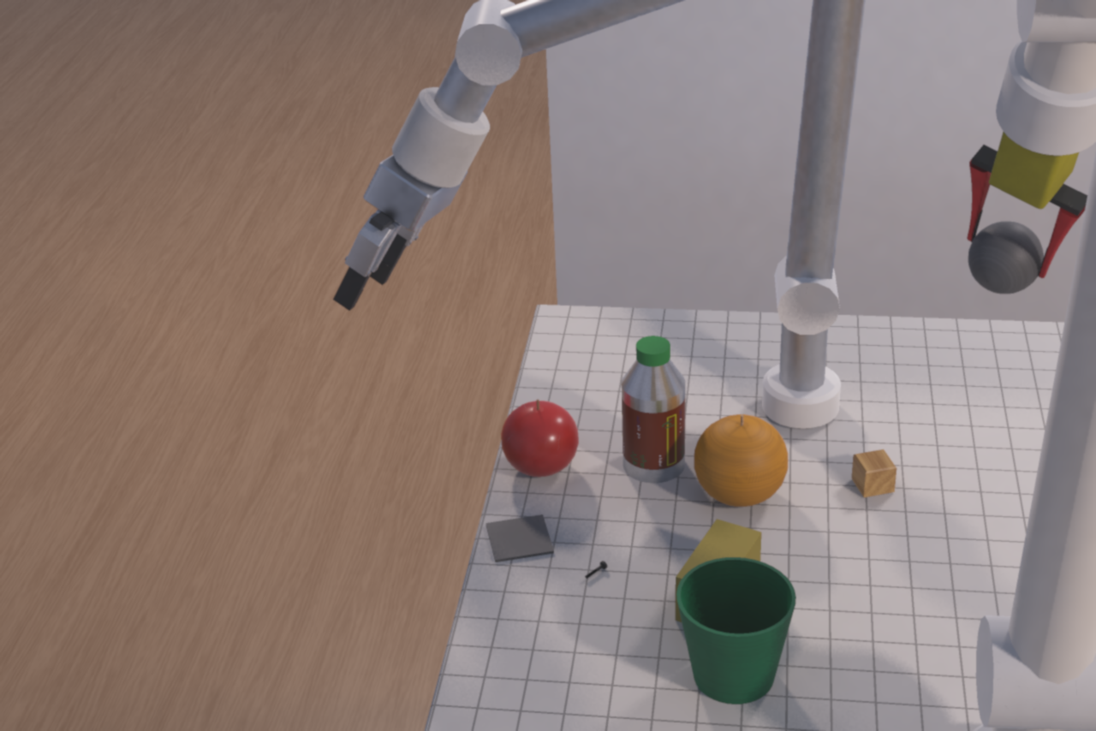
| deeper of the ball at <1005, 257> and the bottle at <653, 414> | the bottle |
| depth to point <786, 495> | 5 ft |
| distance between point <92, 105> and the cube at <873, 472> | 11 ft |
